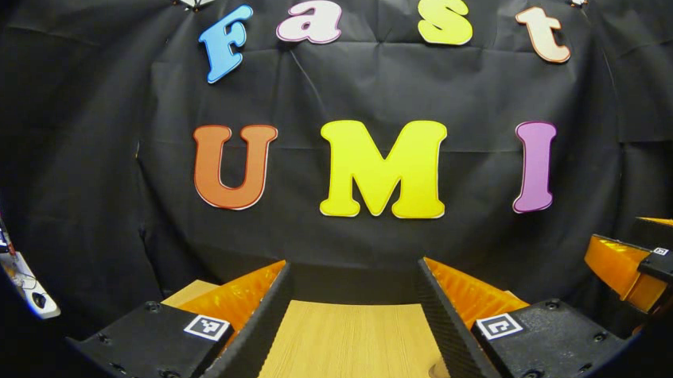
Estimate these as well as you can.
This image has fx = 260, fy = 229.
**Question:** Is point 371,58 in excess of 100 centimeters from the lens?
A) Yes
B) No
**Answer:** B

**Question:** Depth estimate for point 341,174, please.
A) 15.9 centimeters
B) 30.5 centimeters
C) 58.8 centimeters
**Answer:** C

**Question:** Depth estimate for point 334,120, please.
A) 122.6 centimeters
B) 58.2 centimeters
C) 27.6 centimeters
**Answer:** B

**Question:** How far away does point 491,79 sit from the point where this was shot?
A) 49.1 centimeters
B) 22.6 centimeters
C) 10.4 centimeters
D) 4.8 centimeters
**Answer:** A

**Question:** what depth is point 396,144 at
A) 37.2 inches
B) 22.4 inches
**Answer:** B

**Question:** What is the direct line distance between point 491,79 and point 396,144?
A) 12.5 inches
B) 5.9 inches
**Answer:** A

